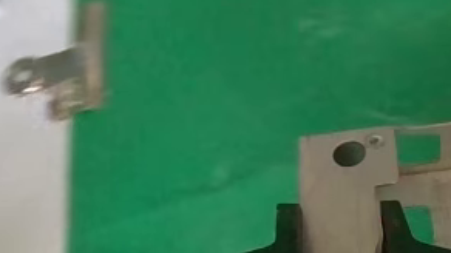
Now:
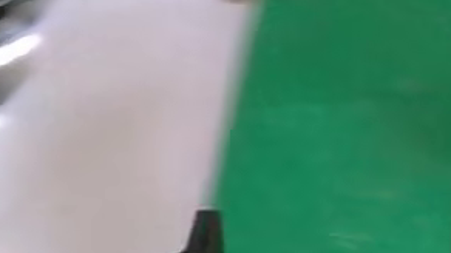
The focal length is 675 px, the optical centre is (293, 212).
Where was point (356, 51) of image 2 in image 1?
[165, 152]
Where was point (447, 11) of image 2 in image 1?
[235, 94]
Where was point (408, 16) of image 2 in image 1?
[203, 106]
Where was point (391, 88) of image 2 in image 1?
[203, 181]
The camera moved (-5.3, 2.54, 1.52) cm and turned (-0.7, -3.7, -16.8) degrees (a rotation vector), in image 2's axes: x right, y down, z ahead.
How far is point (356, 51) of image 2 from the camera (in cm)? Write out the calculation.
Same point in image 1: (165, 152)
Lens distortion: small
Corrected for the turn = (165, 152) rotated by (0.7, 3.7, 16.8) degrees = (233, 116)
Shift in x = 233 - 356 = -123 px
Pixels from centre = 233 - 293 = -60 px
Depth = (focal length · move right - pixels from centre · move ahead) / shift = (675 · (-5.3) - (-60) · 1.52) / (-123) = (-3577.5 - (-91.2)) / (-123) = -3486.3 / (-123) = 28.3 cm
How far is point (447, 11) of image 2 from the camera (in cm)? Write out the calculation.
Same point in image 1: (235, 94)
Lens distortion: small
Corrected for the turn = (235, 94) rotated by (0.7, 3.7, 16.8) degrees = (316, 80)
Shift in x = 316 - 447 = -131 px
Pixels from centre = 316 - 293 = 23 px
Depth = (focal length · move right - pixels from centre · move ahead) / shift = (675 · (-5.3) - 23 · 1.52) / (-131) = (-3577.5 - 34.96) / (-131) = -3612.46 / (-131) = 27.6 cm
